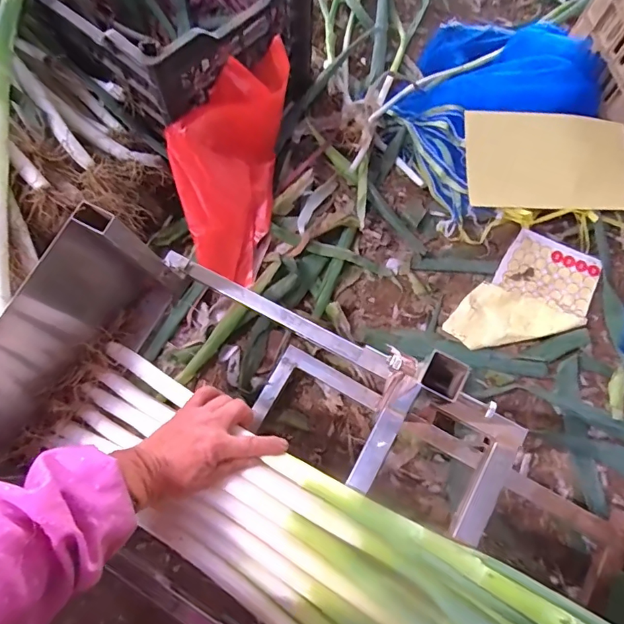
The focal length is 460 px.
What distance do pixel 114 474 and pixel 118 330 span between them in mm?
208

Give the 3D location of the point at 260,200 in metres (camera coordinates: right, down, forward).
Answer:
(-0.085, -0.184, 0.758)

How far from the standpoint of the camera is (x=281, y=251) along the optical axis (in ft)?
2.609

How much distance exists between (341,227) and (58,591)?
2.077 feet

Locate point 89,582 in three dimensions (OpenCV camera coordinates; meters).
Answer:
(-0.174, 0.212, 0.361)

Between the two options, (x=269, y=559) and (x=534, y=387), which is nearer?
(x=269, y=559)

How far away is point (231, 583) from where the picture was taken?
483 millimetres

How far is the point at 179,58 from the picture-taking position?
0.633 meters

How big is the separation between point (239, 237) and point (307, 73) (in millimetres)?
363

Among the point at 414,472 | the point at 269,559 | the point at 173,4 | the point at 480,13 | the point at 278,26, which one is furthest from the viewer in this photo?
the point at 480,13

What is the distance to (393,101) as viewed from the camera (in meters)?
0.872

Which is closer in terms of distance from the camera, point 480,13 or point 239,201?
point 239,201

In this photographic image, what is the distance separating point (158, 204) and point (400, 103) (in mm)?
483

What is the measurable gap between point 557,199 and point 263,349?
557mm

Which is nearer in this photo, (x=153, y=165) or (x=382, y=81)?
(x=153, y=165)

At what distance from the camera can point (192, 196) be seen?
28.13 inches

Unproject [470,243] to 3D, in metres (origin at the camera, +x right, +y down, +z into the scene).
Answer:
(0.280, -0.122, 0.814)

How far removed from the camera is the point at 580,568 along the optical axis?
2.143ft

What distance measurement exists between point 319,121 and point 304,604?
0.807 m

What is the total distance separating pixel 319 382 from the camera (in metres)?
0.744

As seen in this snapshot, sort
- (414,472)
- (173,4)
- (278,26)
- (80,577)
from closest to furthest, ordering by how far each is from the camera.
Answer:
(80,577) → (414,472) → (278,26) → (173,4)

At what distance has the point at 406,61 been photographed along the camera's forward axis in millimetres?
938

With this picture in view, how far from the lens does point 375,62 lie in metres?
0.928
